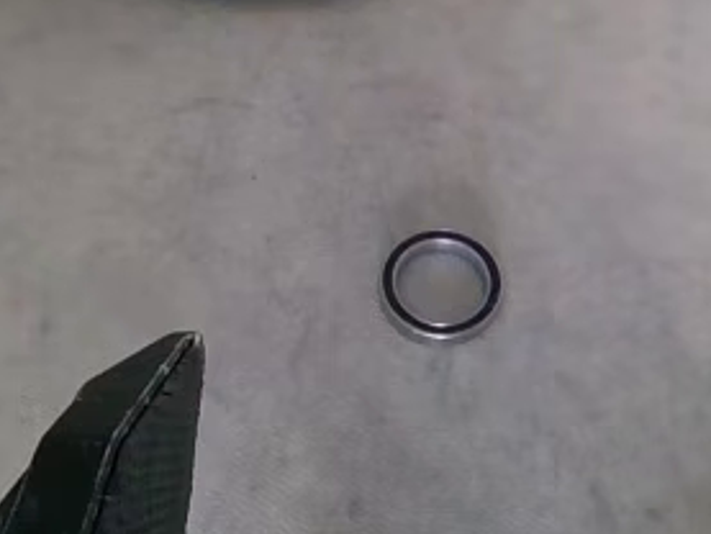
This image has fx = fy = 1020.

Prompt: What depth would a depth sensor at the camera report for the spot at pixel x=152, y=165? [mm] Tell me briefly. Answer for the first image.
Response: About 172 mm.

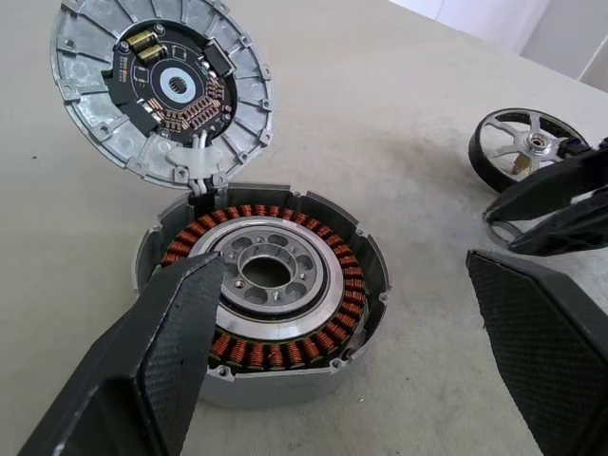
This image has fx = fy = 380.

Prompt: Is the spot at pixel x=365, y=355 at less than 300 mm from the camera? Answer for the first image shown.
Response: yep

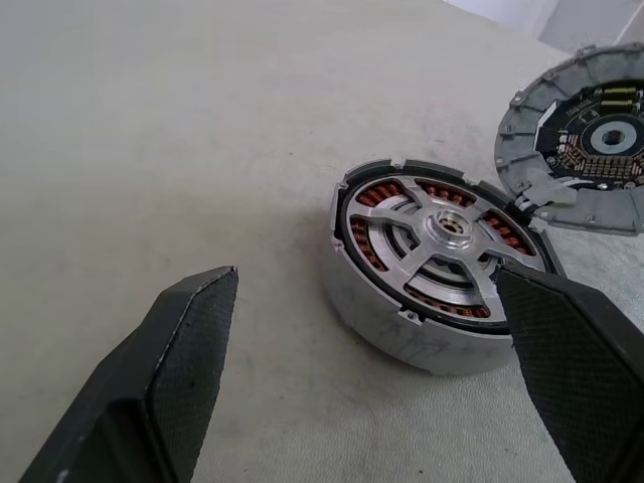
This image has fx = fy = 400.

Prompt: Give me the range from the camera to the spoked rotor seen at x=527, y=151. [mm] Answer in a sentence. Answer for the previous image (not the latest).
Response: The spoked rotor seen at x=527, y=151 sits about 222 mm away.

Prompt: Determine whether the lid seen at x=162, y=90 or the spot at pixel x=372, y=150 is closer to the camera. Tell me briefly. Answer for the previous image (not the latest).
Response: The lid seen at x=162, y=90, by the look of it.

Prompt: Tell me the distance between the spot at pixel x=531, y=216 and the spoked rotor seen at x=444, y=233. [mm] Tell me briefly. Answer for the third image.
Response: Somewhere around 49 mm.

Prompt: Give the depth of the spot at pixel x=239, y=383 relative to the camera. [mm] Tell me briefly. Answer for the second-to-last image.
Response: Somewhere near 92 mm.

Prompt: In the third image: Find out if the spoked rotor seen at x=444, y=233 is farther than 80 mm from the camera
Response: yep

